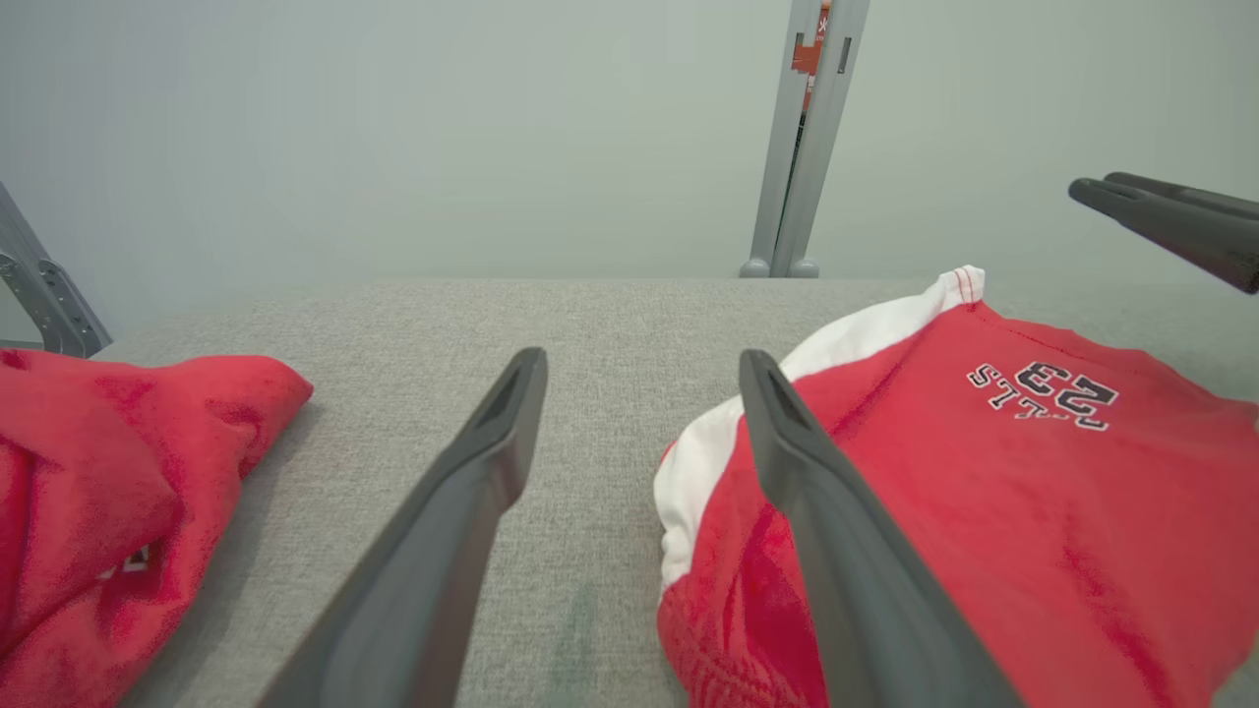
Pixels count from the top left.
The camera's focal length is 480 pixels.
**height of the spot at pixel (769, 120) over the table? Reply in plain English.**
Measured up from the table, the spot at pixel (769, 120) is at 0.041 metres.

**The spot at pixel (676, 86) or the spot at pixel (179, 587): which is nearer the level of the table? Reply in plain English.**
The one that's lower is the spot at pixel (179, 587).

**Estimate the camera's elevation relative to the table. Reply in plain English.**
The camera is 0.155 metres above the table.

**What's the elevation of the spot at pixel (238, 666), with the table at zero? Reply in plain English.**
Relative to the table, the height of the spot at pixel (238, 666) is 0.000 metres.

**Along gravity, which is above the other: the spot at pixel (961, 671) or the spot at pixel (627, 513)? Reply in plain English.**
Of the spot at pixel (961, 671) and the spot at pixel (627, 513), the spot at pixel (961, 671) is higher.

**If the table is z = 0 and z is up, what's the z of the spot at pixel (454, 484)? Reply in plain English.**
The spot at pixel (454, 484) is 0.096 metres above the table.

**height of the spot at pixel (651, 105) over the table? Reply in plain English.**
The spot at pixel (651, 105) is 0.058 metres above the table.

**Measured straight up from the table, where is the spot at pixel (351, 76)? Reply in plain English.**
Measured up from the table, the spot at pixel (351, 76) is at 0.094 metres.

